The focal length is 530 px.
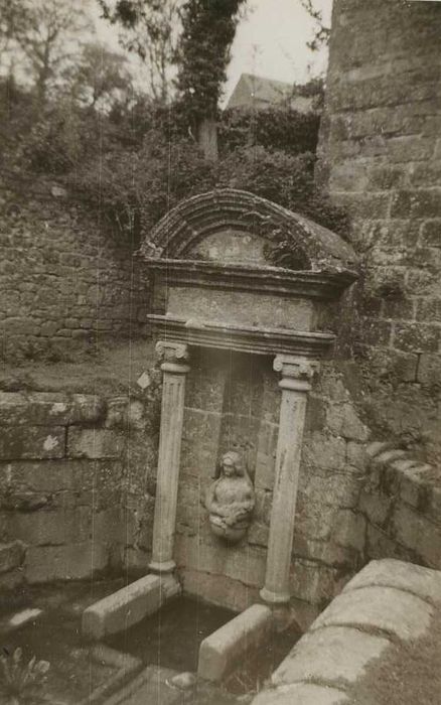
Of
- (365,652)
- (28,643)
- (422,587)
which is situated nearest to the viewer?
(365,652)

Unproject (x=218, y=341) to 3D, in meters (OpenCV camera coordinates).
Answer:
(-0.01, -0.09, 4.58)

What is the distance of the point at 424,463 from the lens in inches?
153

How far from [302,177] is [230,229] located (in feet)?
3.91

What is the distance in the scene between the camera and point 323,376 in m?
4.39

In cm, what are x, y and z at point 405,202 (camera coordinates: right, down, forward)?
(170, -137, 489)

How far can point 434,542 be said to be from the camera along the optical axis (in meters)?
3.28

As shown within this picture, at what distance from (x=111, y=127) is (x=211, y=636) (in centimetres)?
723

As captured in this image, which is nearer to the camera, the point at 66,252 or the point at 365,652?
the point at 365,652

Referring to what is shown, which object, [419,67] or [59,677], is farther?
[419,67]

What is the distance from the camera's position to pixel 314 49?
5.83 metres

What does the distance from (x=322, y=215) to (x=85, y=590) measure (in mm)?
4287

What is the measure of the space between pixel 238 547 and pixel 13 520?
2.10 m

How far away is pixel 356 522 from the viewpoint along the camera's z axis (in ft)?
13.9

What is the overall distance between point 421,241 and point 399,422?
165 centimetres

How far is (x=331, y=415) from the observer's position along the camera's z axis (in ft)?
14.3

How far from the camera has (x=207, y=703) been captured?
3.57m

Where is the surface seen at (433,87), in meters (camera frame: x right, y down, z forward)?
(1.88, -2.35, 4.71)

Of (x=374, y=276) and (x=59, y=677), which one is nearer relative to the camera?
(x=59, y=677)

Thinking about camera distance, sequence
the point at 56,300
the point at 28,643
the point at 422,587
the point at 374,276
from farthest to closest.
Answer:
1. the point at 56,300
2. the point at 374,276
3. the point at 28,643
4. the point at 422,587

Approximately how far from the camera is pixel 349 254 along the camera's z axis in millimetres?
4781

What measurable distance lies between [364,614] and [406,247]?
11.7 feet

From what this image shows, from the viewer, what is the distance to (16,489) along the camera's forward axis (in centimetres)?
494
